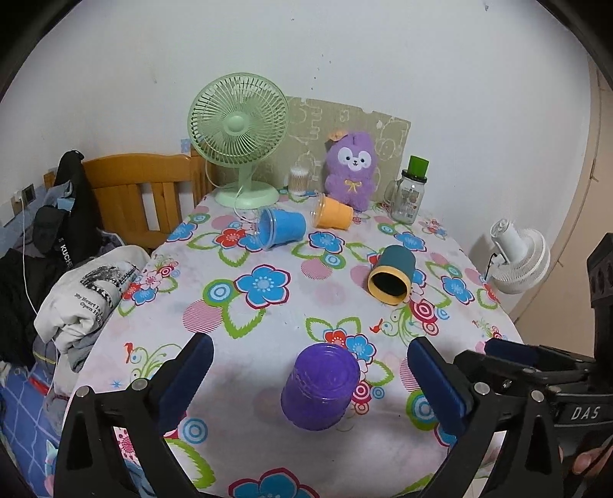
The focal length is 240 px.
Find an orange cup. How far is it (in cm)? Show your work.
Position in the image: (332, 216)
Opposite edges: (327, 229), (338, 202)
Span in the image = √((338 − 327)² + (229 − 202)²) = 29 px
Physical span ≈ 6.4 cm
Depth = focal length × physical span ÷ span in the image = 240 × 6.4 ÷ 29 = 53.0 cm
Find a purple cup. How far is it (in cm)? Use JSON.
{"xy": [320, 387], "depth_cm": 16.0}
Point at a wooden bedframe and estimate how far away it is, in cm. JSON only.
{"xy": [138, 183], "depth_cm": 62.6}
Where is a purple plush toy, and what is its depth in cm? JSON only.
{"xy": [351, 168], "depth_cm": 57.4}
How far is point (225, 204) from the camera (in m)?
0.560
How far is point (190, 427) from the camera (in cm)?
17.2
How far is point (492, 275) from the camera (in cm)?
69.0
